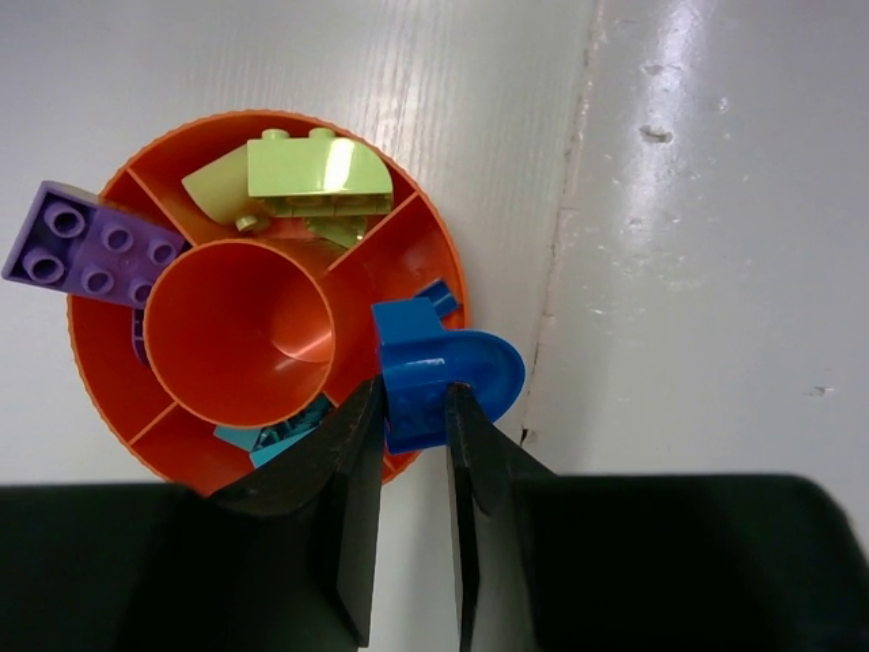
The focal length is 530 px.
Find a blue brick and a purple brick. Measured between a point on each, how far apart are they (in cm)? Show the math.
Blue brick: at (421, 367), depth ≈ 14.5 cm
Purple brick: at (88, 245), depth ≈ 17.2 cm
Gap across the image ≈ 11.6 cm
Depth gap = 17.2 - 14.5 = 2.7 cm
Straight-line distance = sqrt(gap across the image^2 + depth gap^2) = sqrt(11.6^2 + 2.7^2) = 11.9 cm
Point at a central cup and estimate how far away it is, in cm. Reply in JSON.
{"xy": [238, 333], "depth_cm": 22.2}
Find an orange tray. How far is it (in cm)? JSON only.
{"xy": [82, 356], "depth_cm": 19.7}
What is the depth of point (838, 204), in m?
0.263
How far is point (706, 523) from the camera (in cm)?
3.2
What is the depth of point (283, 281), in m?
0.239
